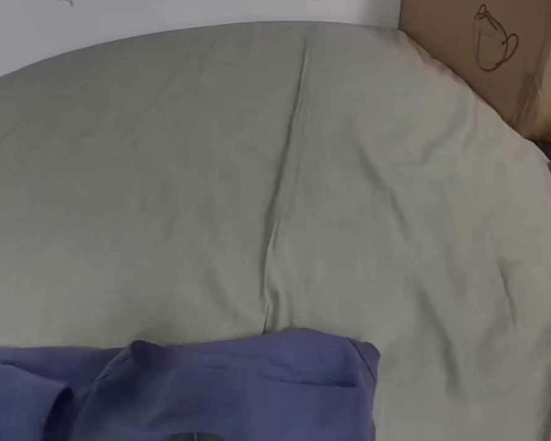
Between the spot at pixel (x=256, y=59) and the spot at pixel (x=266, y=293), the one closer to the camera is the spot at pixel (x=266, y=293).
Measured from the camera, the closer of the spot at pixel (x=363, y=281) and the spot at pixel (x=239, y=10) is the spot at pixel (x=363, y=281).
The camera is separated from the spot at pixel (x=175, y=424) by 177 mm.
The estimated depth of the spot at pixel (x=379, y=336) from the camera is 235 mm.
The actual distance between the spot at pixel (x=175, y=424) and the spot at pixel (x=379, y=336) is close to 151 mm.
The distance from the camera to the spot at pixel (x=41, y=58) comes out to 850 mm.
The spot at pixel (x=41, y=58) and the spot at pixel (x=256, y=59) are 728 mm apart.
